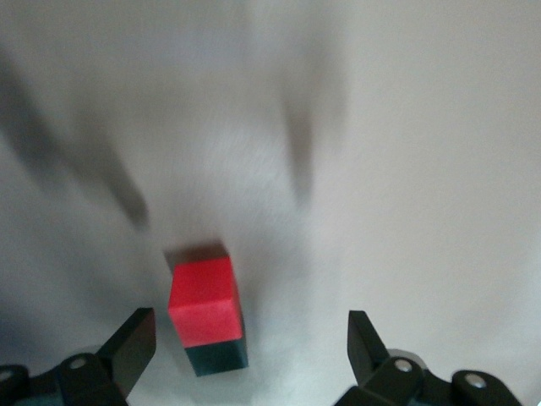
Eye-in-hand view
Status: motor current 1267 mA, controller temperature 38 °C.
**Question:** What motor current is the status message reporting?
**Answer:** The motor current is reported as 1267 mA.

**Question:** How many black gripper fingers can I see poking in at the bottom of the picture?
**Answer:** There are two black gripper fingers in view.

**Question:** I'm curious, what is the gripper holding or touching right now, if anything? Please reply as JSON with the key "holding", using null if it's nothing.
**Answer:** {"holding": null}

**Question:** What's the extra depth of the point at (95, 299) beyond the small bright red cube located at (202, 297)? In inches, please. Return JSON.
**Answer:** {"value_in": 1.6}

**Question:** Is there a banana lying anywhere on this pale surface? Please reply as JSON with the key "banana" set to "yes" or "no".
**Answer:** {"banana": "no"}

